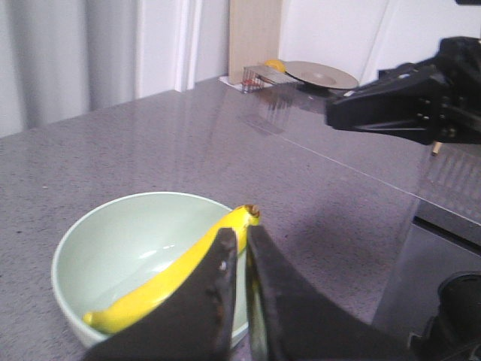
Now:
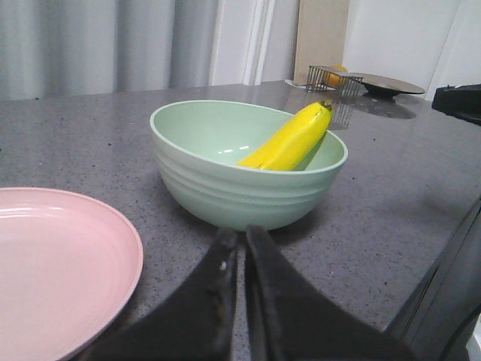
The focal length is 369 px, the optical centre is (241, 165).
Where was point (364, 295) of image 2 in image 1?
out of view
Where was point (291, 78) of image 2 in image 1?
[227, 74]
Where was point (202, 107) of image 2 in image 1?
[121, 199]
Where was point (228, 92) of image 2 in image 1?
[158, 107]
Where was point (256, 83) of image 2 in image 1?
[189, 86]
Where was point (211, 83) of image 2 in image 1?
[139, 95]
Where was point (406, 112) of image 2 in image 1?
hidden
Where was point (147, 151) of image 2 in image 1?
[65, 233]
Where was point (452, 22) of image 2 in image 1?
[384, 13]
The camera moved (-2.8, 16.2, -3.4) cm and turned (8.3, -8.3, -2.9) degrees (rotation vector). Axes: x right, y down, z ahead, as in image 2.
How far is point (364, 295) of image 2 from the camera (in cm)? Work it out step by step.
In image 1: out of view, so can't triangulate
Depth ≈ 32.7 cm
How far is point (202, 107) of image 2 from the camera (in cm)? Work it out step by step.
In image 1: (121, 199)
Lens distortion: small
Corrected for the turn = (121, 199) rotated by (-8.3, 8.3, 2.9) degrees = (173, 247)
Disparity in y = 247 - 107 = 140 px
Pixels from centre = 247 - 165 = 82 px
Depth = (focal length · move down - pixels from centre · move ahead) / disparity = (369 · 16.2 - 82 · (-3.4)) / 140 = (5977.8 - (-278.8)) / 140 = 6256.6 / 140 = 44.7 cm
